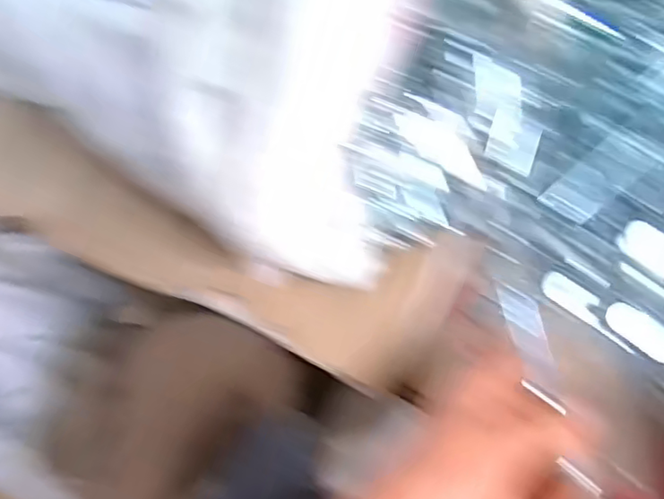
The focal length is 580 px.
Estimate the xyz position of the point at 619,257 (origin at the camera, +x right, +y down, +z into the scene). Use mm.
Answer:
(191, 5, 413)

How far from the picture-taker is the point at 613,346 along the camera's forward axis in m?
0.399

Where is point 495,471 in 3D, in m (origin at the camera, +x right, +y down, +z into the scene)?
(0.078, 0.107, 0.294)

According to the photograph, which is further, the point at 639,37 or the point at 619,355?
the point at 639,37

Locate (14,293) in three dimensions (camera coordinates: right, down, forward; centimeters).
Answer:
(-33.9, 4.7, 59.5)

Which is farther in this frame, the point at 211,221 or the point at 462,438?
the point at 211,221

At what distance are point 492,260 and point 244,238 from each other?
6.91 inches

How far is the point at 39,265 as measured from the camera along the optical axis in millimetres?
599

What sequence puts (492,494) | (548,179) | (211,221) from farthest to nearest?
(548,179) → (211,221) → (492,494)

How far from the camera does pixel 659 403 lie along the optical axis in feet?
1.236

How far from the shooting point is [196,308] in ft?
1.289

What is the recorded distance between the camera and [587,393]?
38.6cm

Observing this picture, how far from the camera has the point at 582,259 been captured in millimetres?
416

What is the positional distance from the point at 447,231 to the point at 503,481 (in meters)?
0.174

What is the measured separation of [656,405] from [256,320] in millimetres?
250

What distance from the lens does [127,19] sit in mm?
315

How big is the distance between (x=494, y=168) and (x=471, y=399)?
7.35 inches

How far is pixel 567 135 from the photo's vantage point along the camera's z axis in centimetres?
43.5

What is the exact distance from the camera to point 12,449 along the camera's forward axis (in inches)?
22.73

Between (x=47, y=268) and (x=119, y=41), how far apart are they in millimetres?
366

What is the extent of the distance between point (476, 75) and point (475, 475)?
0.906ft

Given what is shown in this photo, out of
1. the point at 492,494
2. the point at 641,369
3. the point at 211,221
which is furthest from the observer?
the point at 641,369

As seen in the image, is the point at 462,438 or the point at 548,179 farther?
the point at 548,179
